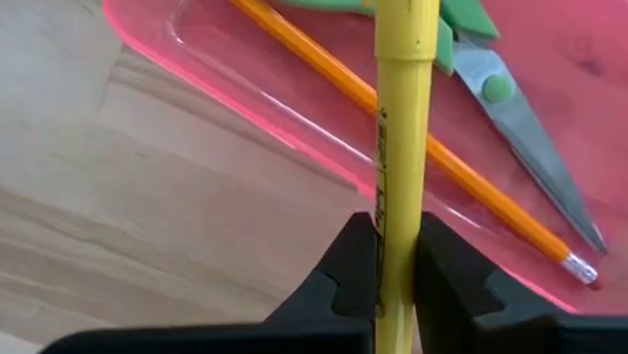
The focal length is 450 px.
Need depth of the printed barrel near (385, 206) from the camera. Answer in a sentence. The printed barrel near (385, 206) sits about 9 cm away.
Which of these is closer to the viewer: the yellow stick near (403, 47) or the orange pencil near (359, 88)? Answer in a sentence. That's the yellow stick.
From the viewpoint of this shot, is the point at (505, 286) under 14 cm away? yes
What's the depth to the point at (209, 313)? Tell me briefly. Around 18 cm.
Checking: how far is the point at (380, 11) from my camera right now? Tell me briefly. 8 cm or so.
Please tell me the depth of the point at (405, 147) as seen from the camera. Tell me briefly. Maybe 8 cm.
